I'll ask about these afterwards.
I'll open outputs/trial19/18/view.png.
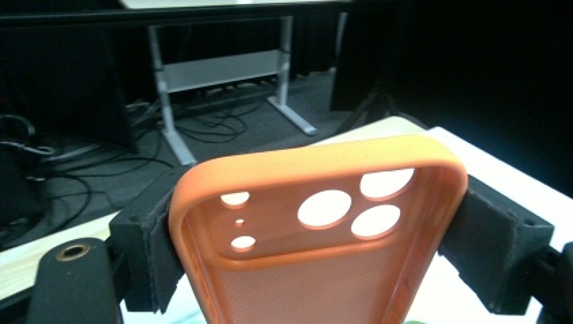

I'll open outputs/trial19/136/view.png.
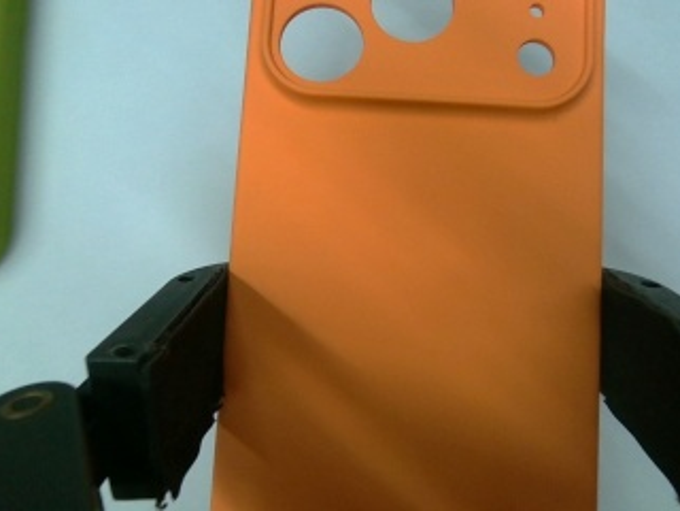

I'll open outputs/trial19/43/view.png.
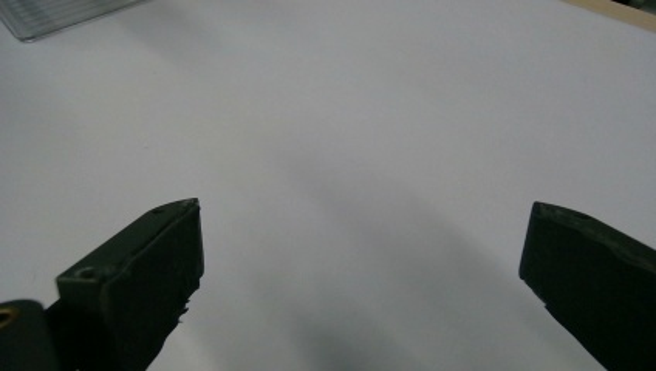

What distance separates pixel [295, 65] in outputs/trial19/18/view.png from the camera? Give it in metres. About 2.36 m from the camera.
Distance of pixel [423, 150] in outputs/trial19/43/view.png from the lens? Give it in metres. Looks like 0.20 m.
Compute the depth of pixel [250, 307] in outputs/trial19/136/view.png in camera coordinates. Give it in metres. Around 0.08 m.
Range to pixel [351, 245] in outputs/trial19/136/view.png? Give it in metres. Around 0.08 m.
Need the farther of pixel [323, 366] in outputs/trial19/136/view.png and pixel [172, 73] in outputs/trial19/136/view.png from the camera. Pixel [172, 73] in outputs/trial19/136/view.png is farther.
